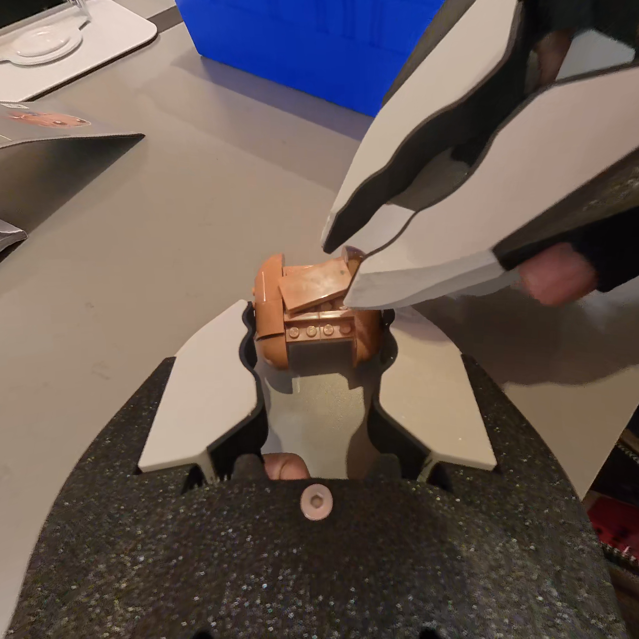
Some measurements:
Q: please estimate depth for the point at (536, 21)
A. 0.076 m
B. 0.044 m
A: A. 0.076 m
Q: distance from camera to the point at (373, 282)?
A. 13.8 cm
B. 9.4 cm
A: B. 9.4 cm
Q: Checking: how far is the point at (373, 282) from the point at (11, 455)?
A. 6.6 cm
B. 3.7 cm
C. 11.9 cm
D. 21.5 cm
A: D. 21.5 cm
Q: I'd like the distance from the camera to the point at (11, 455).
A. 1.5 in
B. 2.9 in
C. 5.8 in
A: C. 5.8 in
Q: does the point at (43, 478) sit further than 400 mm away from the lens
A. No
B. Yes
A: A. No
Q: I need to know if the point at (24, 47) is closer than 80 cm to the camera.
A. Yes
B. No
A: A. Yes
